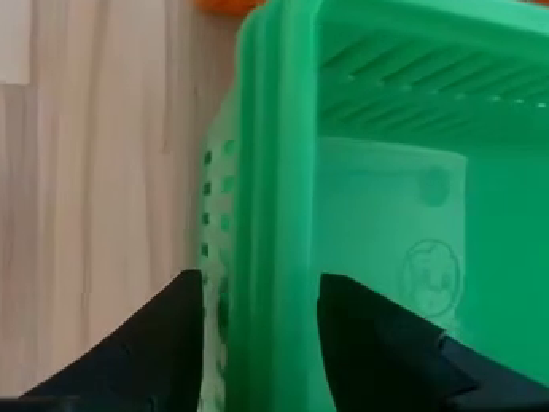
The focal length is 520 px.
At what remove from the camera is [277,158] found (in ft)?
0.26

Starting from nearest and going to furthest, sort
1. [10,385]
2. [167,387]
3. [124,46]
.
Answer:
[167,387] → [10,385] → [124,46]

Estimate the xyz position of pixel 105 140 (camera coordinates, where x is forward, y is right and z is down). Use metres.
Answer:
(0.265, -0.089, -0.034)

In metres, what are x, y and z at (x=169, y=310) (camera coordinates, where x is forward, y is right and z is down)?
(0.083, -0.017, 0.017)

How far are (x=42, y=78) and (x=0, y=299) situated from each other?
0.11m

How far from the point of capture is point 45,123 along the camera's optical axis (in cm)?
25.0

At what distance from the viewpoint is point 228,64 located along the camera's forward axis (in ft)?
0.97

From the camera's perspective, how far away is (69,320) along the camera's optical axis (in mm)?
256

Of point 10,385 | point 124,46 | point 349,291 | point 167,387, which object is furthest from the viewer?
point 124,46

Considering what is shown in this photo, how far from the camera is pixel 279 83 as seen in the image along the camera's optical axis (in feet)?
0.26

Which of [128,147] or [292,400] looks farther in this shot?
[128,147]

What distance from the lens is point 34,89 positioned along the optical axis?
24.8cm

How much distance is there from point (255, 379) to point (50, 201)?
0.682 ft

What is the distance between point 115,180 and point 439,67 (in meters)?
0.20

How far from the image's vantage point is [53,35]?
0.25m

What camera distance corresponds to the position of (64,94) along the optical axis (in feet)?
0.83

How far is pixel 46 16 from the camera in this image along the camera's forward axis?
0.821 feet

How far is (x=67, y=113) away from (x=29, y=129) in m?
0.02

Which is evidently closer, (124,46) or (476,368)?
(476,368)

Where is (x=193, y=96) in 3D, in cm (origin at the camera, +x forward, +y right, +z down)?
(28.7, -4.6, -6.2)

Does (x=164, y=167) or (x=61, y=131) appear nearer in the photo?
(x=61, y=131)
